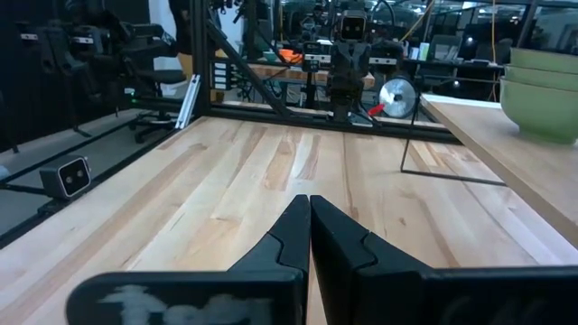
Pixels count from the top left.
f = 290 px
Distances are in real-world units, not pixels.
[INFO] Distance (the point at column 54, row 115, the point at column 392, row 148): 2871 millimeters
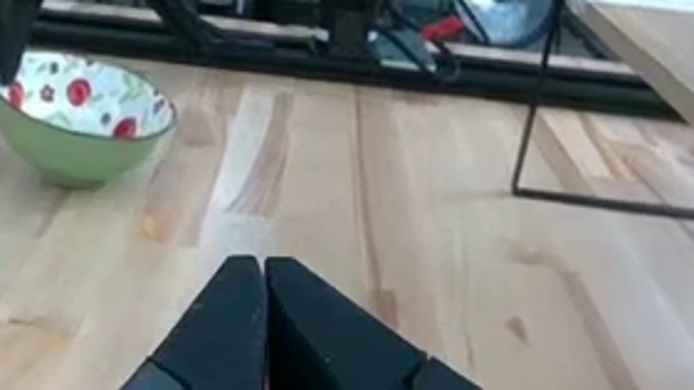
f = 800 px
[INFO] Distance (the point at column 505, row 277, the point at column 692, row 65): 159 millimeters
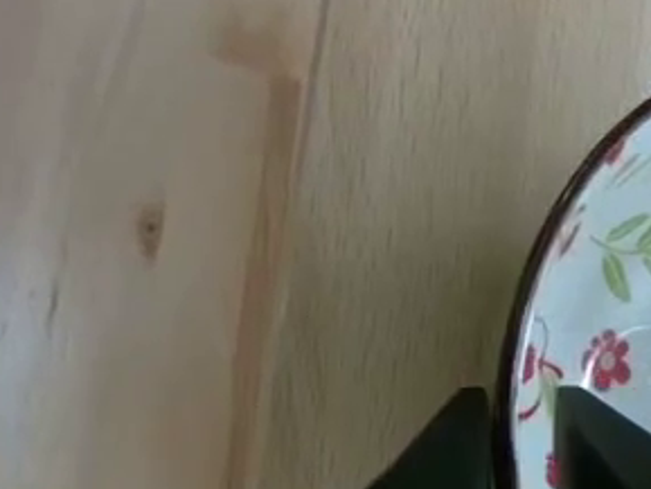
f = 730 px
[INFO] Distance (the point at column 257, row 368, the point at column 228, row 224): 57 millimeters
